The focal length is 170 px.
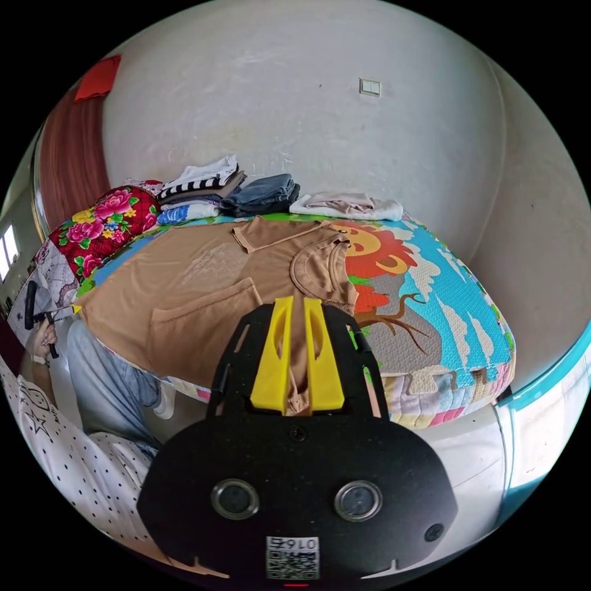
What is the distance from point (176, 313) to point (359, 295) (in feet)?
1.15

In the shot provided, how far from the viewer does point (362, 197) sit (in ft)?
2.28

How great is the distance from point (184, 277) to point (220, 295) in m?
0.15

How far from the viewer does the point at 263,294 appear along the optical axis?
1.059ft

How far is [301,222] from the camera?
563 millimetres

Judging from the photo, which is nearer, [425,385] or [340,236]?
[425,385]

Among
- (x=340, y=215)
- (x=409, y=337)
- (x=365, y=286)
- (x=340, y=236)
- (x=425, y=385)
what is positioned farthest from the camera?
(x=340, y=215)

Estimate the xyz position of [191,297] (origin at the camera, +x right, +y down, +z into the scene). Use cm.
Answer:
(-22.2, -0.6, 32.5)

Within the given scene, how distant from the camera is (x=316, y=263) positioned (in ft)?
1.25

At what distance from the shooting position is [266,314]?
0.10m

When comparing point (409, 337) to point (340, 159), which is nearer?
point (409, 337)

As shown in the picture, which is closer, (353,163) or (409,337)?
(409,337)

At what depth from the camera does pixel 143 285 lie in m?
0.37

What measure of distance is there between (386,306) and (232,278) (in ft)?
1.05

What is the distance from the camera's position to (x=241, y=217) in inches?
28.54

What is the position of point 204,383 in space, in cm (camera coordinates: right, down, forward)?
(-14.1, 12.5, 22.4)

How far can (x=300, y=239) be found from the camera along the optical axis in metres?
0.49

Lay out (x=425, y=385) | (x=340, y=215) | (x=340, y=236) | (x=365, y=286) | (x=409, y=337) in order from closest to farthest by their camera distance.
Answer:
(x=425, y=385)
(x=409, y=337)
(x=365, y=286)
(x=340, y=236)
(x=340, y=215)

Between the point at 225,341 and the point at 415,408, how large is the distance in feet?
1.03

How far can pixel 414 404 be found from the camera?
20.1cm

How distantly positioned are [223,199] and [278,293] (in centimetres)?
67.1

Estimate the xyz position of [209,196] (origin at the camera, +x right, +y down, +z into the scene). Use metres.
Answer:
(-0.444, -0.523, 0.713)

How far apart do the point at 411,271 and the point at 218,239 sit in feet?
1.93
